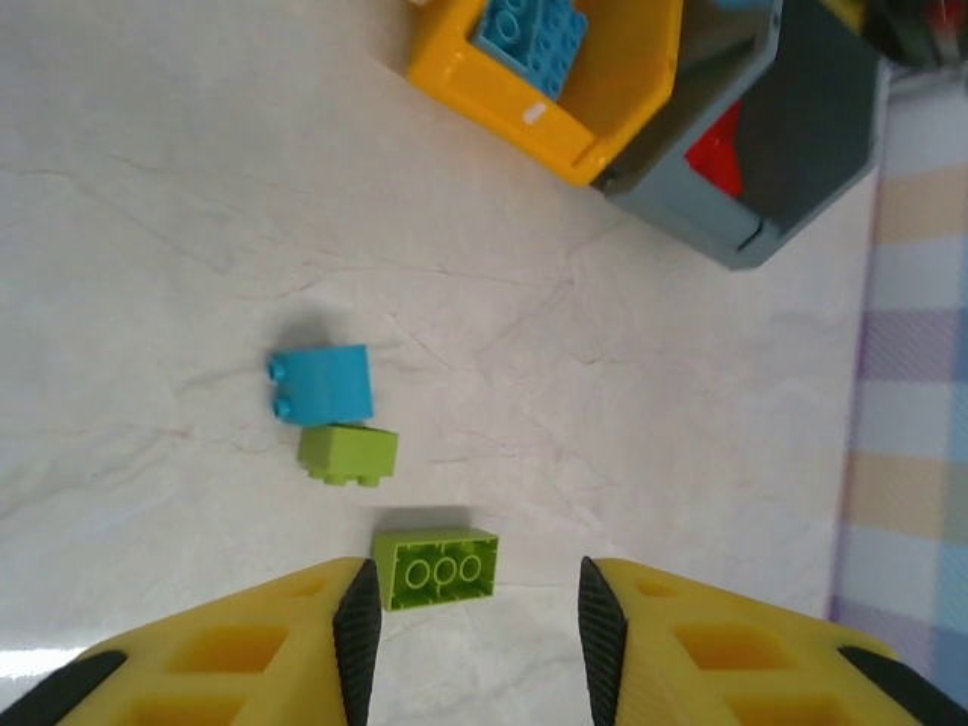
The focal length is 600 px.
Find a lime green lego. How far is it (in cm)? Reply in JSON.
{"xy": [439, 566], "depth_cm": 29.8}
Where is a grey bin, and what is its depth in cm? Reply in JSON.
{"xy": [805, 76], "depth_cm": 41.5}
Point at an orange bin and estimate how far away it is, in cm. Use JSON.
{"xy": [623, 74], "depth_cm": 31.6}
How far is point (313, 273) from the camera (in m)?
0.266
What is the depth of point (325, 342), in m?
0.271
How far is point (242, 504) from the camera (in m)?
0.249
